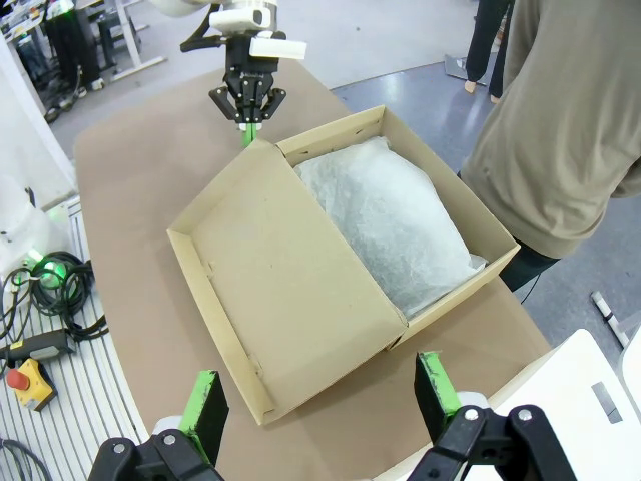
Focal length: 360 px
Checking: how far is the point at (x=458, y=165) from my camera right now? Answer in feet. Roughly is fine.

6 ft.

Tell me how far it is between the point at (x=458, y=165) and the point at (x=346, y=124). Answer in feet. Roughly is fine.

5 ft.

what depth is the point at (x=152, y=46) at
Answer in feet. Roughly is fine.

9 ft.

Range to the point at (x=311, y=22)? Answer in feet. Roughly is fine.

9 ft.

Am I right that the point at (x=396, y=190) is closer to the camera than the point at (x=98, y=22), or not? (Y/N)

Y.

